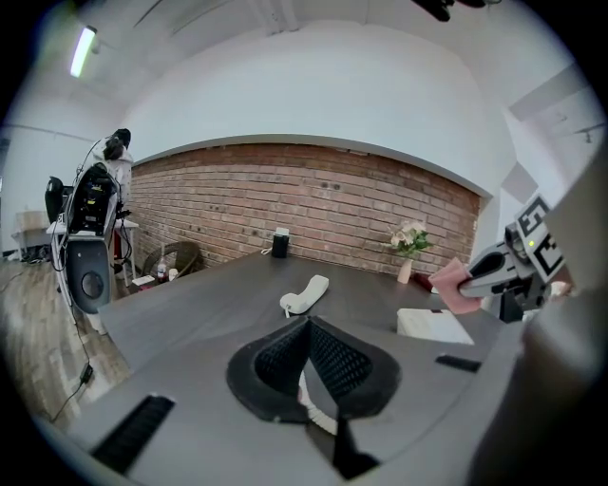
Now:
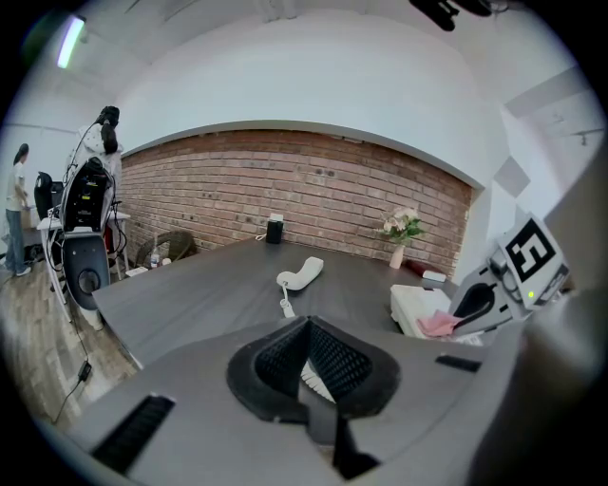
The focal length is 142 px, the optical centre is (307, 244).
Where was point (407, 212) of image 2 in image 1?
[414, 225]
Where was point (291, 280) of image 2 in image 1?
[294, 303]
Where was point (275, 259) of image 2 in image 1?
[281, 275]
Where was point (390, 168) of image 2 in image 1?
[397, 180]
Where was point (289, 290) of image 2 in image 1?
[292, 313]
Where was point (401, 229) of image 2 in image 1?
[409, 243]
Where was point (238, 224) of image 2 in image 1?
[245, 237]
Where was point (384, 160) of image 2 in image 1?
[390, 172]
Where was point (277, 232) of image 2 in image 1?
[283, 246]
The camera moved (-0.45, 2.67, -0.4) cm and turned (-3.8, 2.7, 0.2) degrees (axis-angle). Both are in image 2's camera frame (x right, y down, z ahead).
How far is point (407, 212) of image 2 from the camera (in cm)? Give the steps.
In image 1: (414, 225)
Lens distortion: too large to triangulate
Estimated depth ≈ 58.3 cm
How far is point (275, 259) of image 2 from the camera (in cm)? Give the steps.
In image 1: (281, 275)
Lens distortion: small
Corrected for the turn = (281, 275) rotated by (3.8, -2.7, -0.2) degrees = (274, 266)
Shift in y = 266 − 259 = 7 px, too small to triangulate
Estimated depth ≈ 51.6 cm
